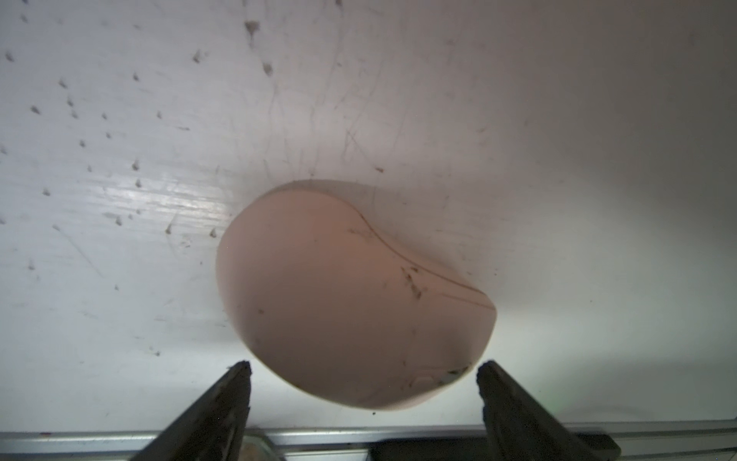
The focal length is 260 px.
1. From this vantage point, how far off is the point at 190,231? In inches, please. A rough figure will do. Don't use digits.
four inches
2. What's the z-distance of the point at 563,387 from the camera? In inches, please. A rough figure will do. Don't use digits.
seven inches
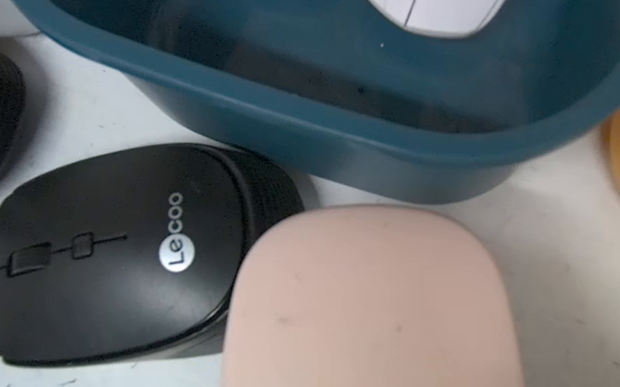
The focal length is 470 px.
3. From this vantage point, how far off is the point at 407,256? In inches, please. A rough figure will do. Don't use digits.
four inches
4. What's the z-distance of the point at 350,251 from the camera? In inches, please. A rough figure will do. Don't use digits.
four inches
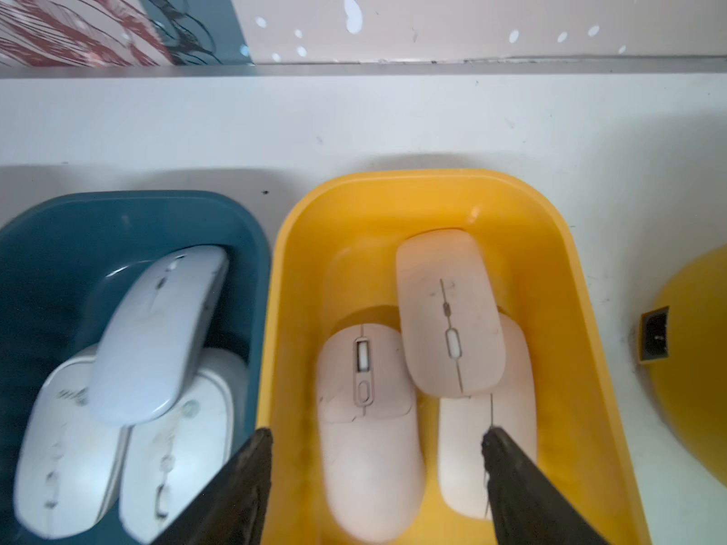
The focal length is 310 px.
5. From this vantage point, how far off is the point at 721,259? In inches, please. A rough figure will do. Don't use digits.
seven inches
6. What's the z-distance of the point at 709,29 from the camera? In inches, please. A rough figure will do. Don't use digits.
eleven inches
